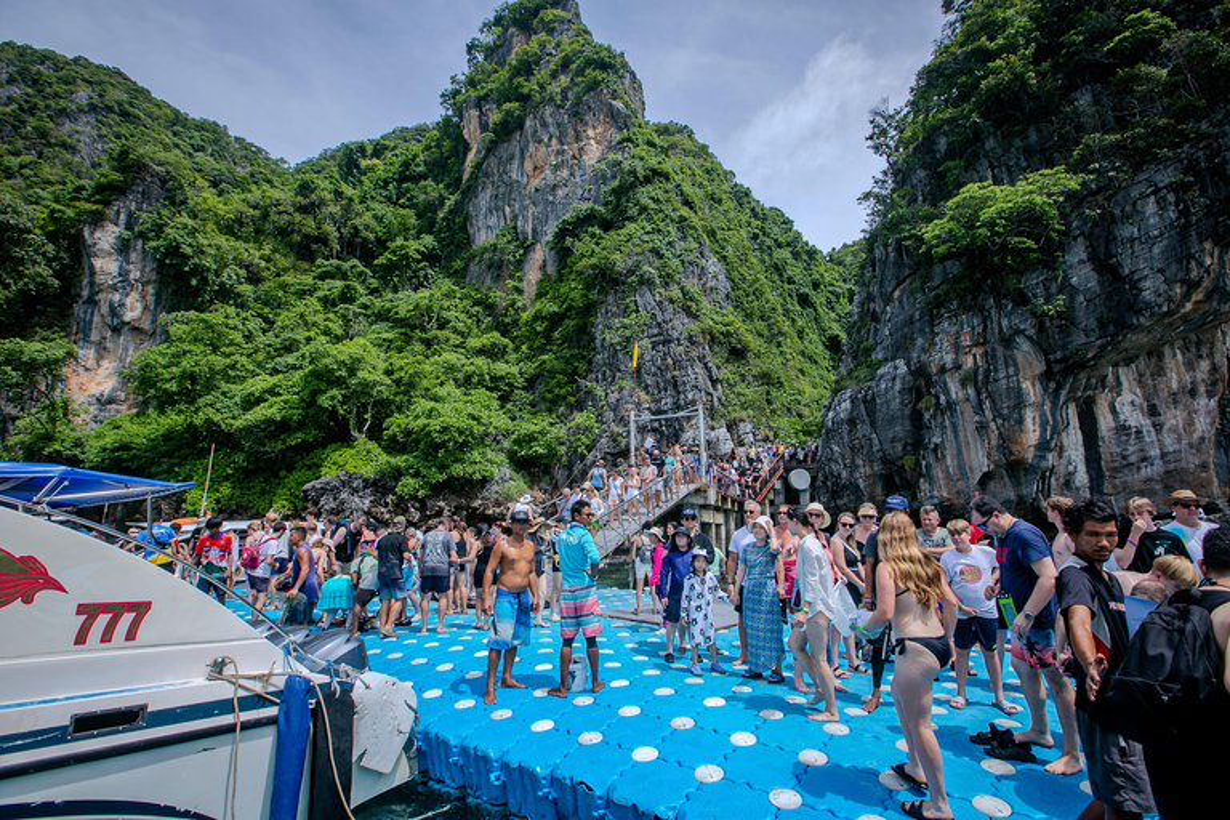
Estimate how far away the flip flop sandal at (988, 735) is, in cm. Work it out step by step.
Opposite edges: (969, 736), (1014, 735)
True size ≈ 30.7 cm
Apparent size = √((1014 - 969)² + (736 - 735)²) = 45 px
Focal length ≈ 530 px
Depth = focal length × true size / apparent size = 530 × 30.7 / 45 = 361.6 cm
